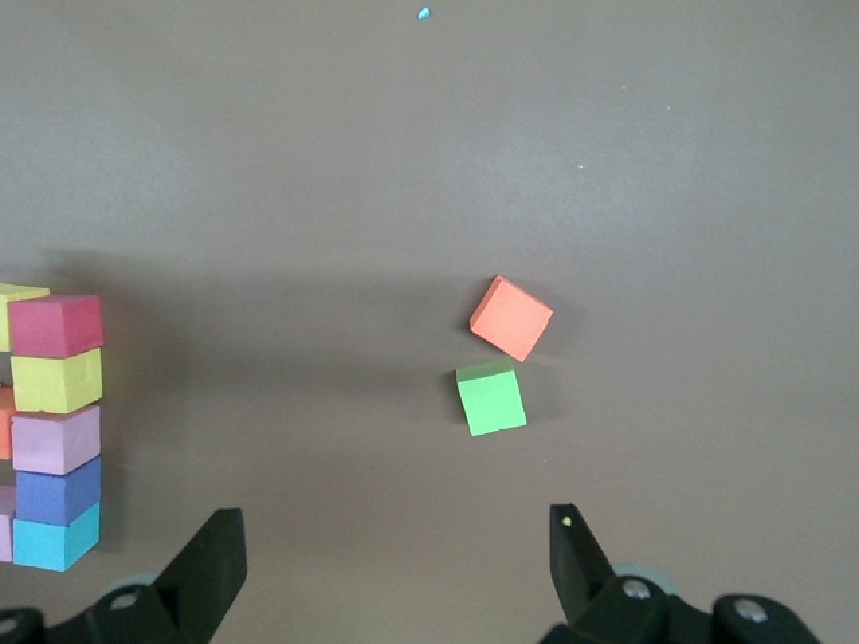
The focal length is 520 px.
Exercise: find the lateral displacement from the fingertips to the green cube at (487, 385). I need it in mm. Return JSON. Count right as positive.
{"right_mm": 70}
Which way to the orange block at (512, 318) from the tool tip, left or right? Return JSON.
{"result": "right"}
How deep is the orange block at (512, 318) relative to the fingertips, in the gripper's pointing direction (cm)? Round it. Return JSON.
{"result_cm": 35}
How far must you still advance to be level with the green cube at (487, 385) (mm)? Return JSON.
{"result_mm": 358}
